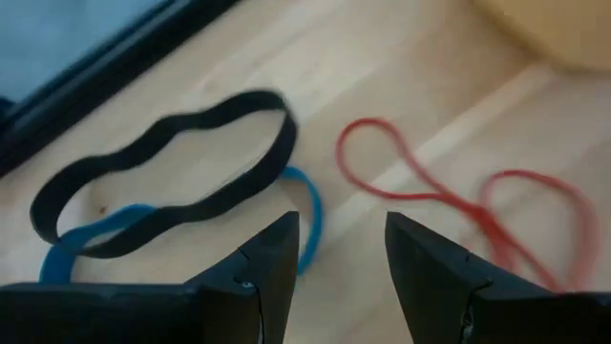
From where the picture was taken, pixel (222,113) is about 17.2 cm away.
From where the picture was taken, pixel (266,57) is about 17.7 cm away.
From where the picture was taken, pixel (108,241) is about 15.7 cm away.
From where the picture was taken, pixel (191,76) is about 18.5 cm away.
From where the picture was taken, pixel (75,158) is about 18.7 cm away.
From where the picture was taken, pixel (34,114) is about 18.4 cm away.
